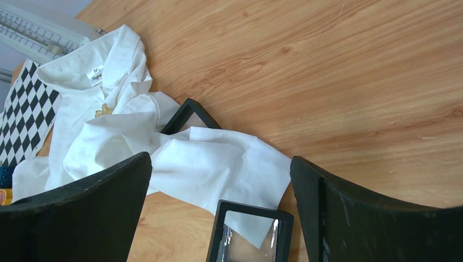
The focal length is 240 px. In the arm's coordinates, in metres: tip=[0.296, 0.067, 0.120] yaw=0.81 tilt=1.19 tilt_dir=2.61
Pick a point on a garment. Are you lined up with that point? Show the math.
Garment: at (214, 165)
Going straight down, the gripper lands at: (273, 169)
Error right in the image: about -0.056 m
Error up in the image: about 0.005 m
Image right, in the arm's axes = (cos(yaw), sin(yaw)) = (cos(0.81), sin(0.81)) = (0.689, 0.724)
Image up, in the arm's axes = (-sin(yaw), cos(yaw)) = (-0.724, 0.689)
Move = error right * image right + error up * image up = -0.056 * (0.689, 0.724) + 0.005 * (-0.724, 0.689) = (-0.042, -0.037) m
Goal = tip + move = (0.296, 0.067) + (-0.042, -0.037) = (0.254, 0.030) m
Distance to move = sqrt((-0.042)^2 + (-0.037)^2) = 0.056 m
Lined up (within 0.02 m)? 0.056 >= 0.02, so no
